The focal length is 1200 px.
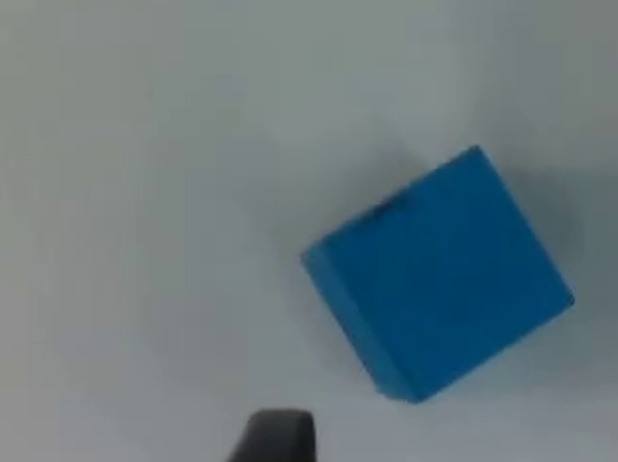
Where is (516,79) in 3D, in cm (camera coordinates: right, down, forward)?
(6.4, -4.6, 36.5)

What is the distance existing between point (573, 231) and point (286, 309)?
90 millimetres

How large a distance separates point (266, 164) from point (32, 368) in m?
0.087

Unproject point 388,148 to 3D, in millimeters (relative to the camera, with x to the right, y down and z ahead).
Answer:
(24, -25, 358)

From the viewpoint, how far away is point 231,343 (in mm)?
346

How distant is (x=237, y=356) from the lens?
346mm

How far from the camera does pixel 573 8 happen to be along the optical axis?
0.370 m

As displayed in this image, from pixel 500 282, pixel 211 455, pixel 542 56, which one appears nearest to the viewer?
pixel 500 282

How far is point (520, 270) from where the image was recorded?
311 mm

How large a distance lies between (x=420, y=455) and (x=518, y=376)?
3.7 centimetres

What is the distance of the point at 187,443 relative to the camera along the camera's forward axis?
0.342 m

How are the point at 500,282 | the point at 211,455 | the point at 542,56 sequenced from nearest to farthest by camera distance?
the point at 500,282, the point at 211,455, the point at 542,56

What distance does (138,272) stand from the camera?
0.346 metres

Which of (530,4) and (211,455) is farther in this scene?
(530,4)

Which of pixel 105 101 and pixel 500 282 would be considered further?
pixel 105 101

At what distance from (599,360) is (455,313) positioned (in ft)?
0.233

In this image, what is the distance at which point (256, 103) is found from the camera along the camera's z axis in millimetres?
356

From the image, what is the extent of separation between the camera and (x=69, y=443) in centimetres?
33.8

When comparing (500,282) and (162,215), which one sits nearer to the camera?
(500,282)

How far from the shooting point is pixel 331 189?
0.355 m

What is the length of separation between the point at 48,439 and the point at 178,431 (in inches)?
1.38

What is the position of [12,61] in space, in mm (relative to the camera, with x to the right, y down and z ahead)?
(-85, -49, 350)

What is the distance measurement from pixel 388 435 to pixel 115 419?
0.077 meters
